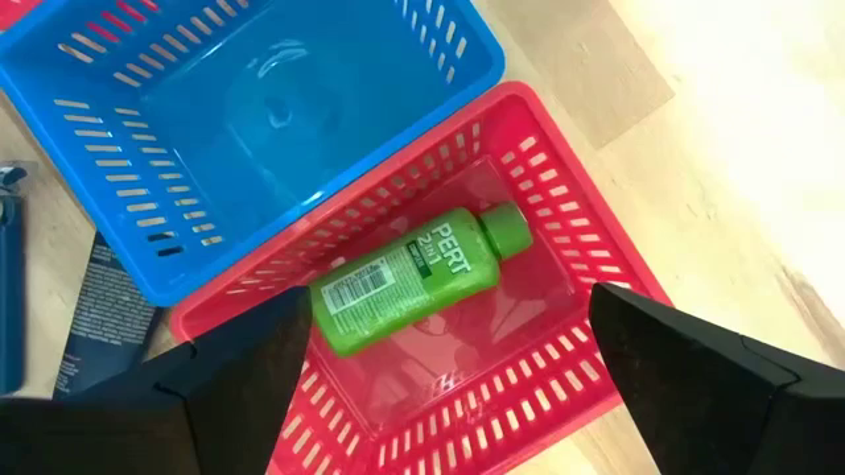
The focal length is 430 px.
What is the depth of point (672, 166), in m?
0.195
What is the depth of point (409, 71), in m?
0.196
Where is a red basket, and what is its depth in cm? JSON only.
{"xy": [581, 257], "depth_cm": 17.9}
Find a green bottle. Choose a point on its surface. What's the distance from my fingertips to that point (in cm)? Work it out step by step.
Where the fingertips would meet: pixel (462, 308), depth ≈ 10.9 cm
Green bottle: pixel (416, 277), depth ≈ 17.7 cm
Ahead = object depth - fingertip depth = 17.7 - 10.9 = 6.8 cm
Right of the fingertips ≈ -1.2 cm
Down from the fingertips ≈ -0.1 cm
Distance = √(ahead² + right² + down²) = √(6.8² + (-1.2)² + (-0.1)²) = 6.9 cm
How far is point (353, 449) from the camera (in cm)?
19.7
